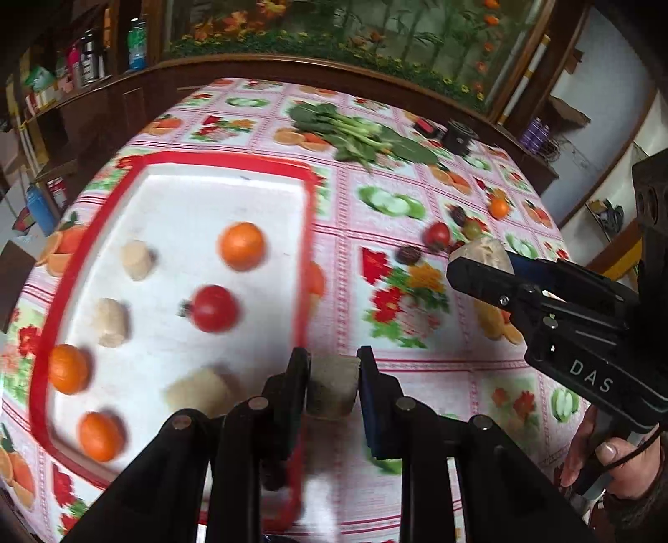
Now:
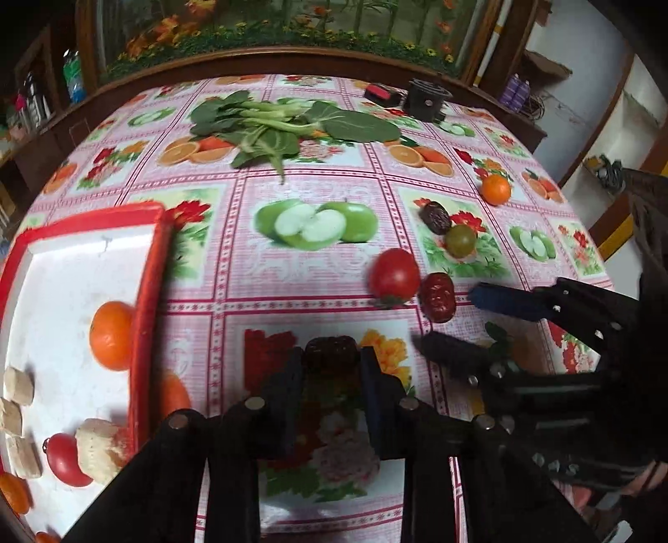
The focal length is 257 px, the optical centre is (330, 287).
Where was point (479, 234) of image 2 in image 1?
[483, 232]
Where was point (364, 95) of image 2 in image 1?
[413, 126]
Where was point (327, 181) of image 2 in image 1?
[395, 182]
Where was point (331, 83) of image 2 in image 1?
[388, 111]
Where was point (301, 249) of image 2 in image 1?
[386, 214]
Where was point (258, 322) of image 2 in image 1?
[366, 244]
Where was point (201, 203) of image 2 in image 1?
[318, 175]
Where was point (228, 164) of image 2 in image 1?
[331, 156]
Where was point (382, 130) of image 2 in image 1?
[426, 156]
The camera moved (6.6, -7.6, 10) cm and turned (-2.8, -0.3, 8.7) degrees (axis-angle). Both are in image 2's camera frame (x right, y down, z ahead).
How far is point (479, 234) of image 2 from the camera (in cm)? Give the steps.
Same point in image 1: (483, 232)
Lens distortion: too large to triangulate
Depth by eye ≈ 20.1 cm
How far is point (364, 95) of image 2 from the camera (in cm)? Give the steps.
Same point in image 1: (413, 126)
Lens distortion: too large to triangulate
Depth by eye ≈ 33.2 cm
